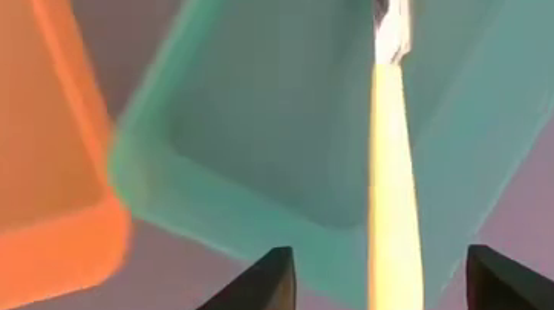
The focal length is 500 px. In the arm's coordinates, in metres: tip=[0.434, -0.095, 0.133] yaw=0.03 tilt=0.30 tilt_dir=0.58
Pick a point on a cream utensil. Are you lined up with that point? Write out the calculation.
Cream utensil: pixel (391, 208)
Spot straight below the gripper: (275, 173)
Error right in the image ≈ 0.029 m
Error up in the image ≈ -0.001 m
Image right, in the arm's axes = (cos(yaw), sin(yaw)) = (cos(0.03), sin(0.03)) = (1.000, 0.030)
Image up, in the arm's axes = (-sin(yaw), cos(yaw)) = (-0.030, 1.000)
Move = error right * image right + error up * image up = 0.029 * (1.000, 0.030) + (-0.001) * (-0.030, 1.000) = (0.029, 0.000) m
Goal = tip + move = (0.434, -0.095) + (0.029, 0.000) = (0.463, -0.095) m
Length of the move = sqrt(0.029^2 + 0.000^2) = 0.029 m
Lined up (within 0.02 m)? 0.029 >= 0.02, so no
